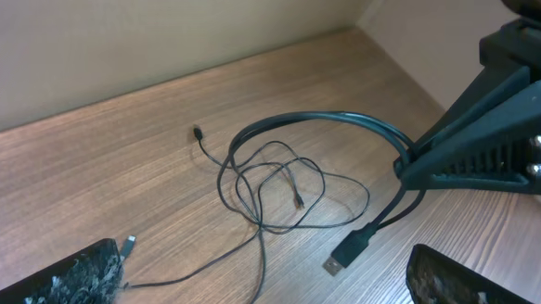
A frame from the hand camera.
[request] Tell me the distance from the viewpoint to point (199,121).
[A] 2.595 meters [B] 0.546 meters [C] 1.191 meters [D] 0.251 meters
[reply] [B] 0.546 meters
[request] Is the distance from the camera to point (537,96) greater than the distance to point (15,247)?
[A] Yes [B] No
[reply] [B] No
[request] Report the depth value at point (489,173).
[A] 0.078 meters [B] 0.163 meters
[reply] [B] 0.163 meters
[request] Which of point (470,30) and point (141,70) is at the front, depth-wise?
[A] point (141,70) [B] point (470,30)
[reply] [A] point (141,70)
[request] distance from camera to point (308,71)?
[A] 0.381 meters [B] 1.415 meters [C] 0.734 meters
[reply] [C] 0.734 meters
[request] Point (308,71) and point (537,96): distance?
[A] 0.625 meters [B] 0.386 meters [C] 1.640 meters [D] 1.013 meters
[reply] [A] 0.625 meters
